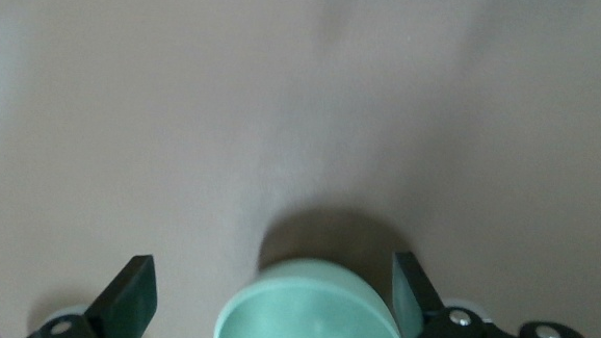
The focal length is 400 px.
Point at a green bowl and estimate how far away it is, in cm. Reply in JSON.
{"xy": [306, 308], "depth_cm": 30.6}
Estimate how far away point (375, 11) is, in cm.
25.4
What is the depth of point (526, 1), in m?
0.236
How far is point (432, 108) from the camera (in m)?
0.262
